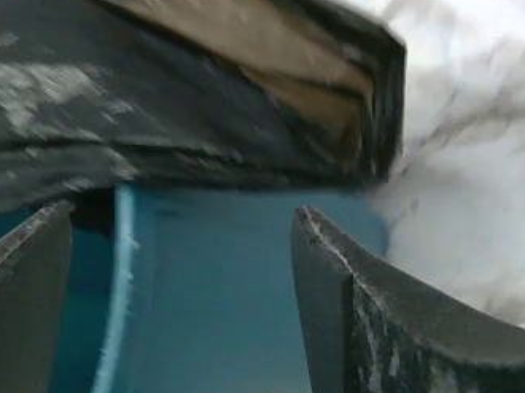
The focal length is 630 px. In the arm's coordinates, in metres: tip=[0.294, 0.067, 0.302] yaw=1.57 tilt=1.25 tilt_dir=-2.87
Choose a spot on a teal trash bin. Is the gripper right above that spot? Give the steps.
Teal trash bin: pixel (182, 363)
Where the gripper would land: (505, 272)
Offset right in the image ≈ -0.050 m
Offset up in the image ≈ -0.038 m
Image right, in the arm's axes = (cos(yaw), sin(yaw)) = (cos(1.57), sin(1.57)) = (0.001, 1.000)
Image up, in the arm's axes = (-sin(yaw), cos(yaw)) = (-1.000, 0.001)
Move = offset right × image right + offset up × image up = -0.050 × (0.001, 1.000) + (-0.038) × (-1.000, 0.001) = (0.038, -0.050) m
Target = tip + move = (0.294, 0.067) + (0.038, -0.050) = (0.332, 0.017) m
Length of the move = √(0.038² + (-0.050)²) = 0.063 m
Lined up (within 0.02 m)? 0.063 ≥ 0.02, so no
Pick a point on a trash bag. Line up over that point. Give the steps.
Trash bag: pixel (32, 83)
Where the gripper would land: (505, 272)
Offset right in the image ≈ -0.070 m
Offset up in the image ≈ 0.054 m
Image right, in the arm's axes = (cos(yaw), sin(yaw)) = (cos(1.57), sin(1.57)) = (0.001, 1.000)
Image up, in the arm's axes = (-sin(yaw), cos(yaw)) = (-1.000, 0.001)
Move = offset right × image right + offset up × image up = -0.070 × (0.001, 1.000) + 0.054 × (-1.000, 0.001) = (-0.054, -0.070) m
Target = tip + move = (0.294, 0.067) + (-0.054, -0.070) = (0.240, -0.003) m
Length of the move = √((-0.054)² + (-0.070)²) = 0.088 m
Lined up before moving (within 0.02 m)? 0.088 ≥ 0.02, so no
